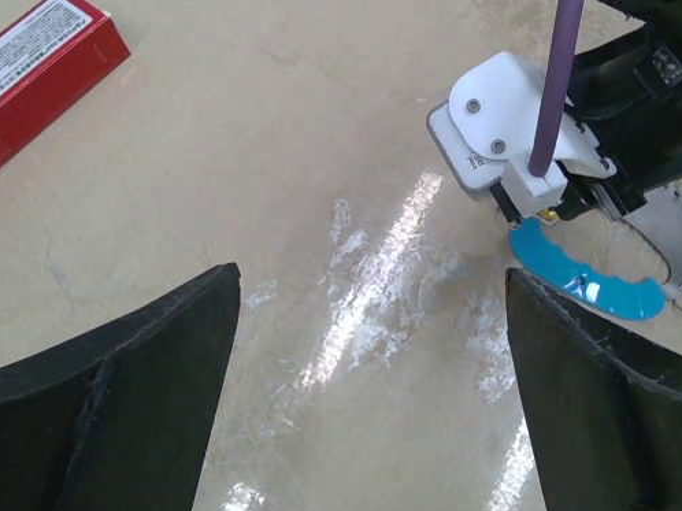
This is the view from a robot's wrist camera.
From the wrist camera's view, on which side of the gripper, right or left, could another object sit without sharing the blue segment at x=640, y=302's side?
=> left
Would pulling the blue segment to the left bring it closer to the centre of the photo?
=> yes
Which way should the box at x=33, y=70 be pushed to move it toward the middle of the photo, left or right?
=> right
